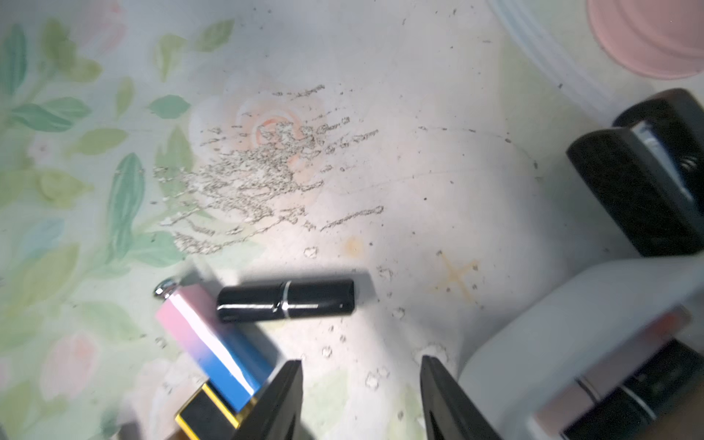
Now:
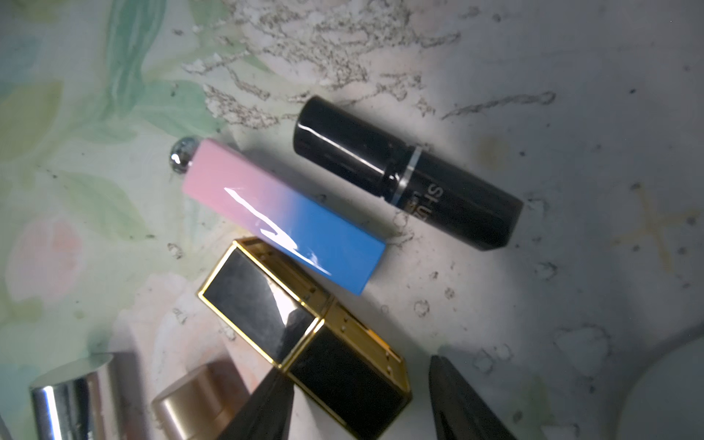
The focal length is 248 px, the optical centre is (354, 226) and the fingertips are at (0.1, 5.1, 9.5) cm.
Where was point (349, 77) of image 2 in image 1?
[261, 214]
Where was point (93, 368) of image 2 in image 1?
[107, 438]
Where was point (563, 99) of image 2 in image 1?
[388, 208]
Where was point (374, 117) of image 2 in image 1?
[280, 235]
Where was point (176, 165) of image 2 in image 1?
[157, 294]
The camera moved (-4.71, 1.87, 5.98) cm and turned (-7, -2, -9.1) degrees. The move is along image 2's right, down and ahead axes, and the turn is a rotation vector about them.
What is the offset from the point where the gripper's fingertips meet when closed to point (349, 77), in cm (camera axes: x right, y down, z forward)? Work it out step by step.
Same point in image 1: (261, 214)
Lens distortion: small, but non-square pixels can throw off triangulation
Depth by eye: about 9.5 cm
Right of the camera: about -0.2 cm
Down from the camera: about -5.3 cm
From the fingertips = (right, down, depth) - fingertips = (-0.2, -5.3, 9.5) - (0.1, 5.1, 9.5) = (-0.3, -10.4, 0.0) cm
Between the fingers? no
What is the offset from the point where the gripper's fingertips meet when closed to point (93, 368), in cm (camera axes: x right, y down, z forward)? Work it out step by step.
Same point in image 1: (107, 438)
Lens distortion: small
Without the rotation = (107, 438) rotated by (7, 2, 9.1) degrees = (117, 350)
Parallax in x = 117 - 93 = 24 px
Pixels from centre = 117 - 354 = -237 px
Depth = (focal length * move right - pixels from centre * move ahead) / parallax = (248 * (-4.71) - (-237) * 5.98) / 24 = (-1168.08 - (-1417.26)) / 24 = 249.18 / 24 = 10.4 cm
Right of the camera: about -11.0 cm
Down from the camera: about 5.5 cm
From the fingertips = (right, down, depth) - fingertips = (-11.0, 5.5, 10.4) - (0.1, 5.1, 9.5) = (-11.1, 0.4, 0.9) cm
Between the fingers? no
